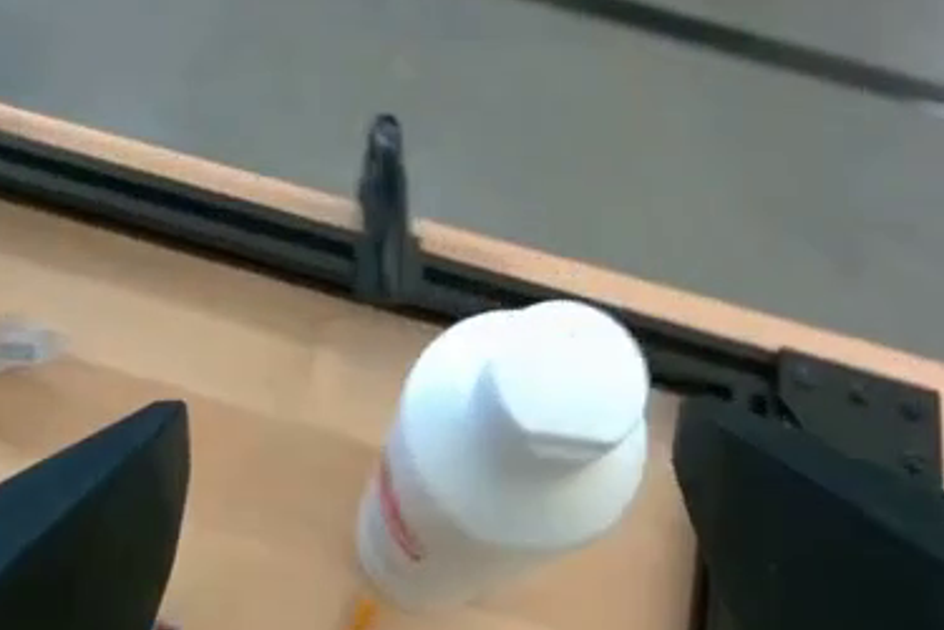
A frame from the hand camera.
[INFO] the white bottle at 512,454 lateral offset from the jaws: Right: 0.5 inches
[INFO] the white bottle at 512,454 approach depth from the jaw tips: 1.0 inches
